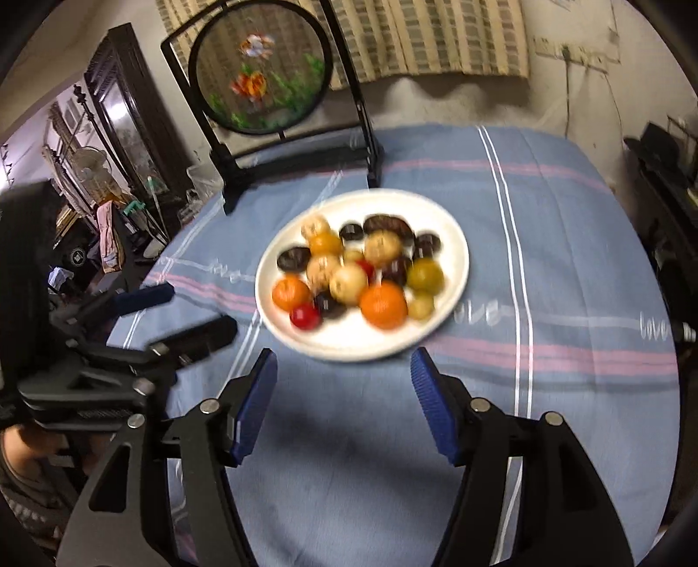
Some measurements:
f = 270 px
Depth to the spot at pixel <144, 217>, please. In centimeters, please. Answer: The depth is 166.7 centimeters.
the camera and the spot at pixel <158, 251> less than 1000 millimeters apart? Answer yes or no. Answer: No.
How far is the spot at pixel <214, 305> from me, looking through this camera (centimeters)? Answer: Looks like 36.5 centimeters.
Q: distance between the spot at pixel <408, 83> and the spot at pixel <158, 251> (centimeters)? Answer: Around 222.5 centimeters, point to point.
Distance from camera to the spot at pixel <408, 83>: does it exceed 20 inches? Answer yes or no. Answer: Yes.
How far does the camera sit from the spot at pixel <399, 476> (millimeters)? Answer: 176 millimeters.
